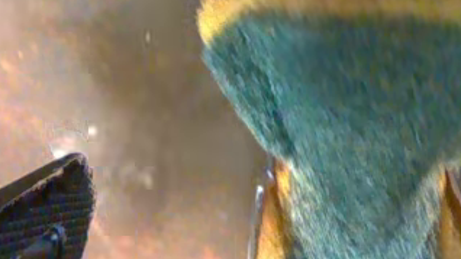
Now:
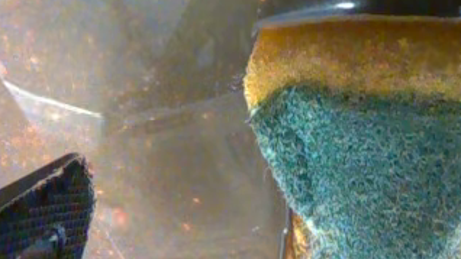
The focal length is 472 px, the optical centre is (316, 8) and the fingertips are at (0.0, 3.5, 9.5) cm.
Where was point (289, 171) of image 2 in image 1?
[255, 108]
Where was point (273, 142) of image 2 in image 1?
[232, 78]
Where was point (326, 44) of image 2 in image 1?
out of view
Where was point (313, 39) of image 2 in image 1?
out of view
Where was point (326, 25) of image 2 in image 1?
out of view
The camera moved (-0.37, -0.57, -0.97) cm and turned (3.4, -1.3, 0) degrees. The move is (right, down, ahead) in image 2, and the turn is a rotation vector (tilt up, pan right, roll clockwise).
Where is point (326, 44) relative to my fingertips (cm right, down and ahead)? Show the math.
Match in image 1: out of view, so can't triangulate
Depth by eye ≈ 8.0 cm
Right of the camera = (x − centre x) × depth ÷ focal length = (326 − 316) × 8.0 ÷ 472 = 0.2 cm
Down from the camera = (y − centre y) × depth ÷ focal length = (44 − 8) × 8.0 ÷ 472 = 0.6 cm
Offset = (right, down, depth) − fingertips = (0.2, 0.6, 8.0) − (0.0, 3.5, 9.5) = (0.2, -2.9, -1.5) cm
Between the fingers? no
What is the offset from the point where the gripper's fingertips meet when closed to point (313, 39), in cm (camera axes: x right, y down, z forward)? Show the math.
Match in image 1: out of view, so can't triangulate
Depth by eye ≈ 8.1 cm
Right of the camera = (x − centre x) × depth ÷ focal length = (313 − 316) × 8.1 ÷ 472 = -0.1 cm
Down from the camera = (y − centre y) × depth ÷ focal length = (39 − 8) × 8.1 ÷ 472 = 0.5 cm
Offset = (right, down, depth) − fingertips = (-0.1, 0.5, 8.1) − (0.0, 3.5, 9.5) = (-0.1, -3.0, -1.4) cm
Between the fingers? no
